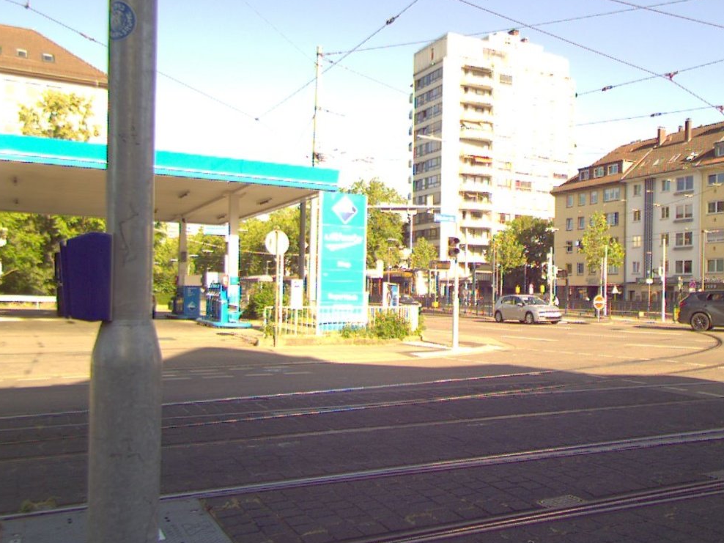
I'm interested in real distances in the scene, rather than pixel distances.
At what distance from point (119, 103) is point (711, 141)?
76.3 metres

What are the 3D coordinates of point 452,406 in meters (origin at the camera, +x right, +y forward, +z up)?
(1.05, 8.16, -1.49)

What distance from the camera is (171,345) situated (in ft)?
55.5

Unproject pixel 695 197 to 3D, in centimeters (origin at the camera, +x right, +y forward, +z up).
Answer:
(3357, 6971, 716)

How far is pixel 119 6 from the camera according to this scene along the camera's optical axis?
1651mm

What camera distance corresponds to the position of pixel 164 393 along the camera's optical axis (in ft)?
30.9

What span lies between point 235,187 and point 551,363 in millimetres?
15403

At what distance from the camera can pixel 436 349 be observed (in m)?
17.3

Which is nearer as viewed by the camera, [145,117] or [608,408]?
[145,117]

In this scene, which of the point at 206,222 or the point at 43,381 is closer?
the point at 43,381

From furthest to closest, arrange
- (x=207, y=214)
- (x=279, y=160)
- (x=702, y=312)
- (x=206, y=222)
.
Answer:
(x=206, y=222)
(x=207, y=214)
(x=702, y=312)
(x=279, y=160)

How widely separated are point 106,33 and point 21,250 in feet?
163

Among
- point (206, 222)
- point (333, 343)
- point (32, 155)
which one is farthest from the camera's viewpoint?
point (206, 222)

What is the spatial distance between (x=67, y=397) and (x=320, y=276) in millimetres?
11068

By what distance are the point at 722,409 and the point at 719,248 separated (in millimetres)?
66748

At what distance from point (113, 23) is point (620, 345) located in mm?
18098

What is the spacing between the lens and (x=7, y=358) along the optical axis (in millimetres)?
14539

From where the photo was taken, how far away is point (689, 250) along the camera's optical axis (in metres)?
70.3

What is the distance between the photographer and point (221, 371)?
12.7 metres

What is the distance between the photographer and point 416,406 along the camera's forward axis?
832 cm

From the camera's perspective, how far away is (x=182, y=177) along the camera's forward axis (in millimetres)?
24618

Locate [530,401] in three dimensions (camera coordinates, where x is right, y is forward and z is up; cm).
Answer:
(204, 848, -151)
